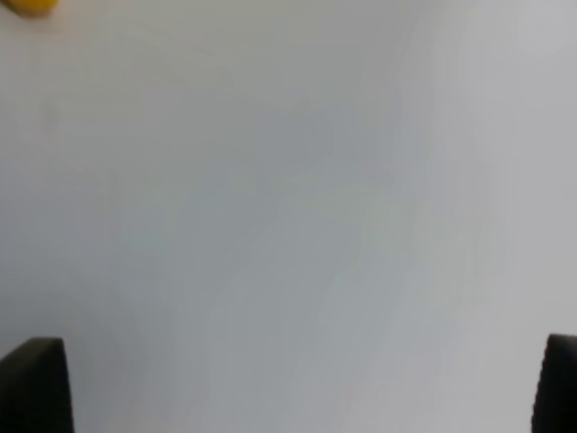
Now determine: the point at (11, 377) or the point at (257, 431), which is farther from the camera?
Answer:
point at (257, 431)
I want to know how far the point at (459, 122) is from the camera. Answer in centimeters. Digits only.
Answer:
48.0
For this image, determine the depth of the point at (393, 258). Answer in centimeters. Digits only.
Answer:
43.9
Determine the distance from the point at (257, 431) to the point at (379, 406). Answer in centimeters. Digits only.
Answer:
7.3
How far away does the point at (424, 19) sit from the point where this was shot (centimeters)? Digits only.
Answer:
50.9
